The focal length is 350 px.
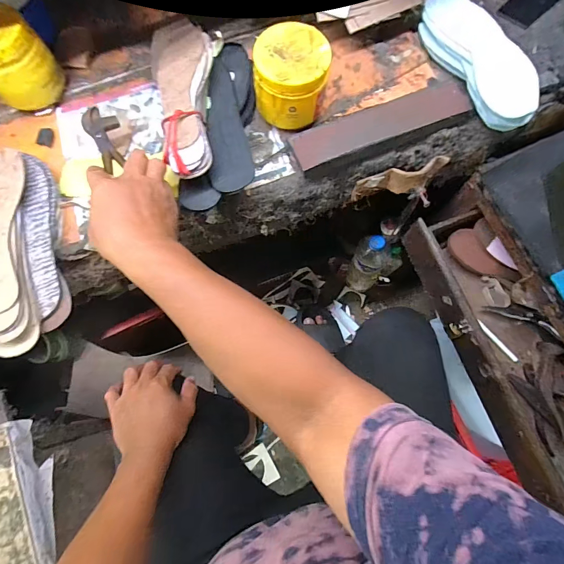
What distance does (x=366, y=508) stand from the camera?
209 mm

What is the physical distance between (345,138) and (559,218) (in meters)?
0.335

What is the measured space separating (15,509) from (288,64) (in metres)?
0.743

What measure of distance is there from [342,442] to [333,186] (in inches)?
14.62

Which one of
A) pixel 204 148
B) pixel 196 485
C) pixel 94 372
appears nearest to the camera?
pixel 204 148

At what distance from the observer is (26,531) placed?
1.725 feet

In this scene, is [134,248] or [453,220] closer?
[134,248]

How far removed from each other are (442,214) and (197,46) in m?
0.497

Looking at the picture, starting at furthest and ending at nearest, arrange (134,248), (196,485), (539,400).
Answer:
1. (539,400)
2. (196,485)
3. (134,248)

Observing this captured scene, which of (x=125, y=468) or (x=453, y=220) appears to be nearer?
(x=125, y=468)

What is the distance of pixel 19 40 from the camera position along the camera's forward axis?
43.6 cm

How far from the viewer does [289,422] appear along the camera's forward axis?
0.289 metres

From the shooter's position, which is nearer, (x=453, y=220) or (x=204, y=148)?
(x=204, y=148)

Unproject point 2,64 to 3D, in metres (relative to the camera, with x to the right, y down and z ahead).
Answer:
(-0.353, -0.274, 0.439)

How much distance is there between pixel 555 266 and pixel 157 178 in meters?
0.563

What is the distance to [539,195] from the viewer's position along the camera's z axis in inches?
20.65

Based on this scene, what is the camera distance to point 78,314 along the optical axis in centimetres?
72.2

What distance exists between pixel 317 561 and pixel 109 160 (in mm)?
486

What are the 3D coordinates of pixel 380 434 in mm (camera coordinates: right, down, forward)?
(66, 102, 233)

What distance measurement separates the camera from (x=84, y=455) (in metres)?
0.762

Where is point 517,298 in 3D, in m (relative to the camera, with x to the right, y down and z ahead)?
(0.413, 0.030, 0.610)

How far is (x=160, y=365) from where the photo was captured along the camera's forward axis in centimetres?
55.1

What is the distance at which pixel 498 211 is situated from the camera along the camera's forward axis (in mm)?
544
